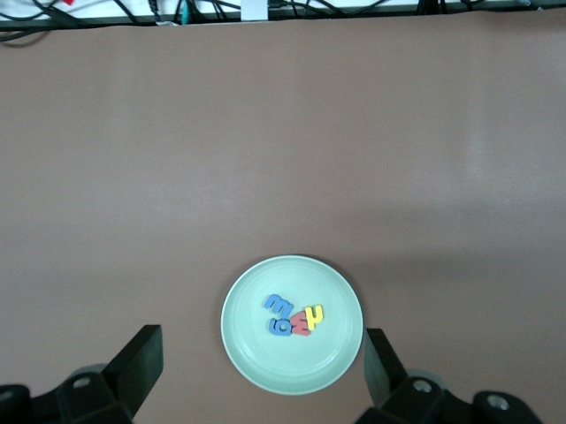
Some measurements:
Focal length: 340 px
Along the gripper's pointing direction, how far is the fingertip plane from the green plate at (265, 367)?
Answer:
approximately 32 centimetres
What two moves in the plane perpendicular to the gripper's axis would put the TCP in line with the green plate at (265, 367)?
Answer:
left: 2 centimetres and down: 19 centimetres
